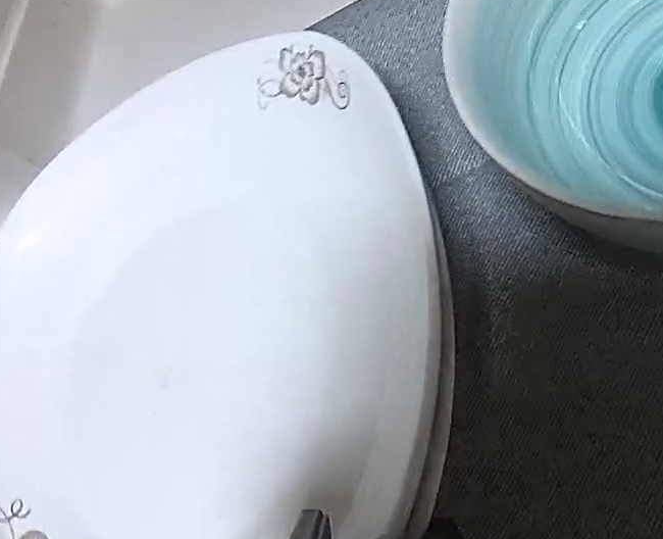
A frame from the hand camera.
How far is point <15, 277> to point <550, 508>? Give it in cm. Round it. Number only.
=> 23
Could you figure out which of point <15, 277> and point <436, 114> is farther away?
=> point <15, 277>
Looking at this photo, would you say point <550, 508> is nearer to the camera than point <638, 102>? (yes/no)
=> yes
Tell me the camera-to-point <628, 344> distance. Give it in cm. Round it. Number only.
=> 17
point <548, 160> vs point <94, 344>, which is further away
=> point <94, 344>
